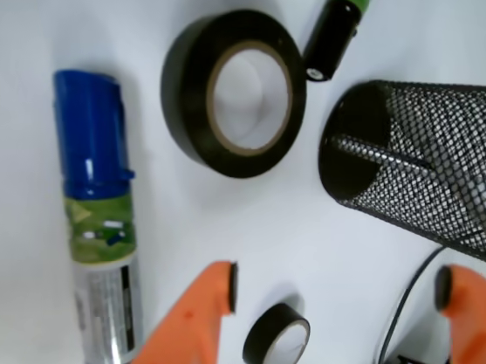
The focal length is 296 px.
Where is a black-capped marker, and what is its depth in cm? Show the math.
Location: (332, 33)
Opposite edges: (318, 20), (354, 35)
Size in pixels = √((354 − 318)² + (35 − 20)²) = 39 px
Actual size ≈ 1.9 cm
Distance = focal length × actual size ÷ size in pixels = 296 × 1.9 ÷ 39 = 14.4 cm
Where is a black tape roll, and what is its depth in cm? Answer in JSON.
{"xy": [234, 90], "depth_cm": 12.7}
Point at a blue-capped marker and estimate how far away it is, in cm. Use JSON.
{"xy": [96, 235], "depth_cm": 9.1}
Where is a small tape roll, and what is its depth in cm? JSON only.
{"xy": [277, 343], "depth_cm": 18.8}
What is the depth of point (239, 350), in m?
0.191
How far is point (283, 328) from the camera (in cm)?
18.9
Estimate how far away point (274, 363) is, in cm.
19.4
